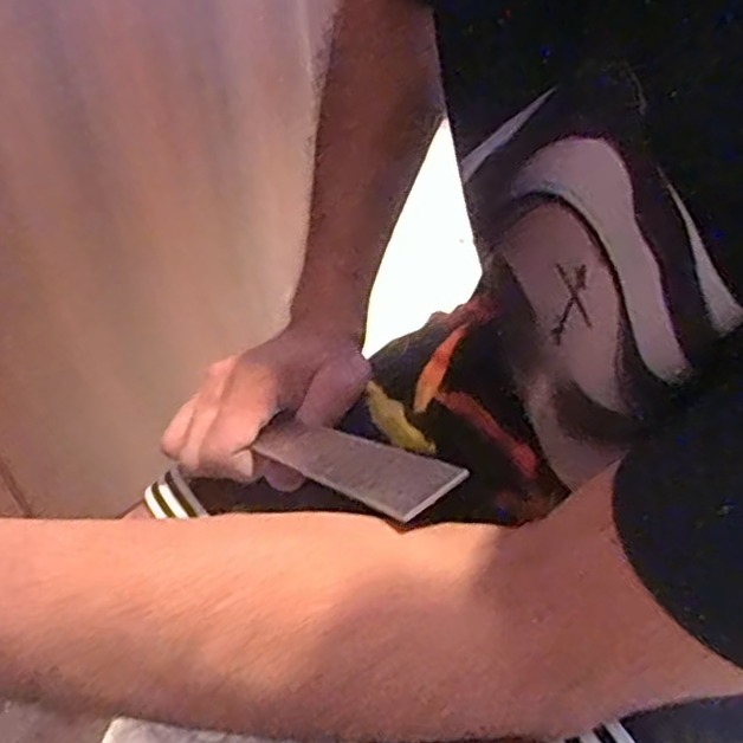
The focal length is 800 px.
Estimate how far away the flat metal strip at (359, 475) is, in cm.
35.3
